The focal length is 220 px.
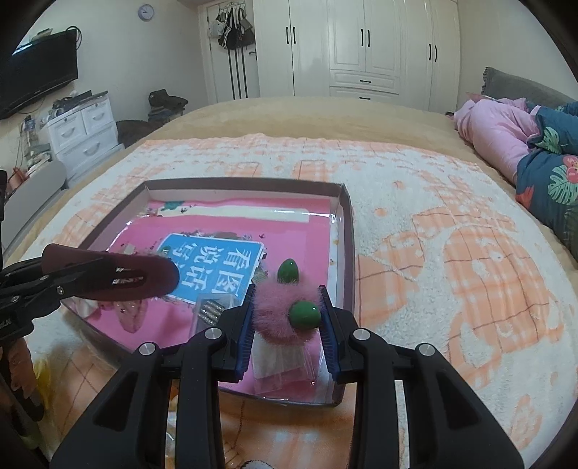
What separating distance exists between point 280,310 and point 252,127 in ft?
2.104

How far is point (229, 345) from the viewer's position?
0.075 m

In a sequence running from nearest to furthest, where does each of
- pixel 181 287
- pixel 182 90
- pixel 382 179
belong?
pixel 181 287, pixel 382 179, pixel 182 90

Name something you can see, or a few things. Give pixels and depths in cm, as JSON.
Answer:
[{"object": "shallow cardboard tray", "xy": [347, 224], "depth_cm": 20.9}, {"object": "pink pompom", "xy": [278, 310], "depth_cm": 9.5}]

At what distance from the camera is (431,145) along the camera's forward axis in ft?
1.717

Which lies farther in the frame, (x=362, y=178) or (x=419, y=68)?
(x=419, y=68)

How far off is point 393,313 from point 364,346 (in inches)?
4.40

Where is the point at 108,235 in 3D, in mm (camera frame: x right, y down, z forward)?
(-245, -3, 233)

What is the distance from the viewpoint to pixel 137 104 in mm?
1527

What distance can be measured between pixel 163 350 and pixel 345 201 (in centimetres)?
21.6

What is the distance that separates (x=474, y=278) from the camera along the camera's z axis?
0.558 ft

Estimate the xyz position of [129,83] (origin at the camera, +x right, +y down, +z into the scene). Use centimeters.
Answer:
(-150.6, -147.3, 132.5)

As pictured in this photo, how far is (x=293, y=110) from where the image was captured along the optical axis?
0.839m

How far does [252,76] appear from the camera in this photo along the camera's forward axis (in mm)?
2430

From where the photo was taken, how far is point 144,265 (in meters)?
0.122

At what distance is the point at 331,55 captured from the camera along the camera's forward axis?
1751 mm

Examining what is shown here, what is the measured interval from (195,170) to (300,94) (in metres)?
2.311

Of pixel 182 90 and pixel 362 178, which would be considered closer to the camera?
pixel 362 178
